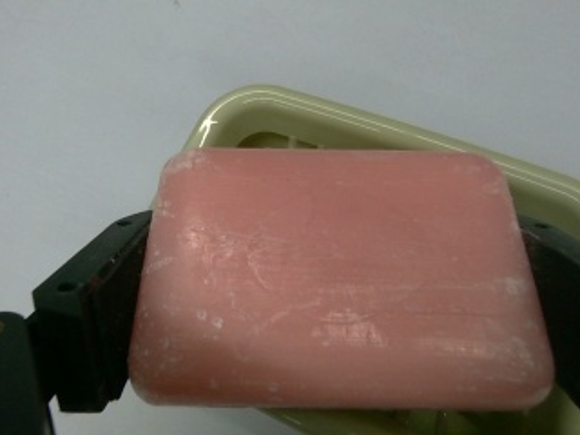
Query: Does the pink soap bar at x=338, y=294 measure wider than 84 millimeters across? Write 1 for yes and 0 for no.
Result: 0
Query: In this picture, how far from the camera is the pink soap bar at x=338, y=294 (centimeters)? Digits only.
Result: 6.8
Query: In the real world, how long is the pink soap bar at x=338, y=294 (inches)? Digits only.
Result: 2.8
